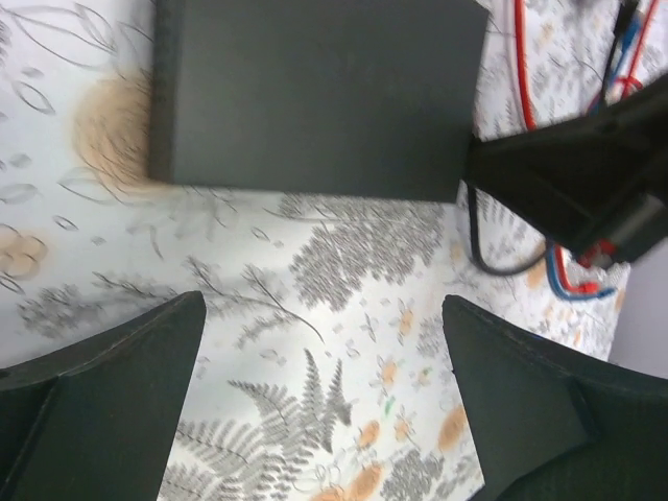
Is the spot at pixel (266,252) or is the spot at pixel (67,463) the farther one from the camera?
the spot at pixel (266,252)
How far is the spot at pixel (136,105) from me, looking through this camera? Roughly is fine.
134 millimeters
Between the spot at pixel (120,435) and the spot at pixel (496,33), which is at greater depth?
the spot at pixel (496,33)
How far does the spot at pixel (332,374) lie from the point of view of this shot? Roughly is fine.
228 millimeters
